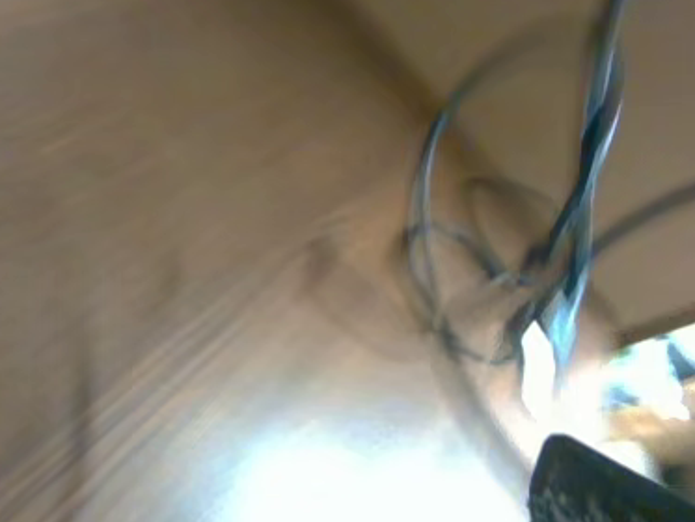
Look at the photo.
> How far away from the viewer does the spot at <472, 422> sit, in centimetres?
That's 55.8 centimetres.
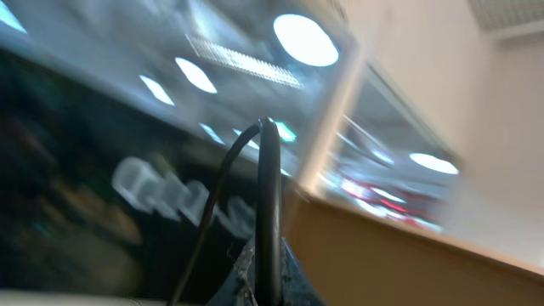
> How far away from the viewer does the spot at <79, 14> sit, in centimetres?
That's 54.6 centimetres.
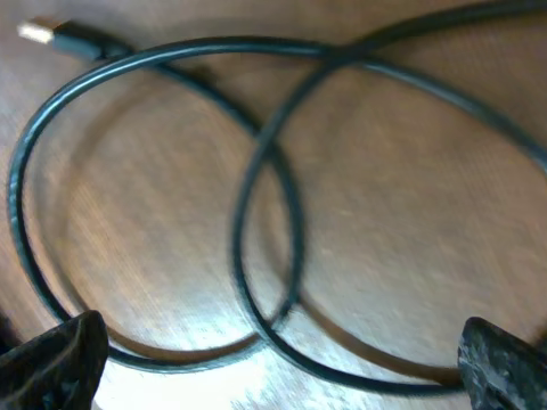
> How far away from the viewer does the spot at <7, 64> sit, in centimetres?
That's 16.1 centimetres.
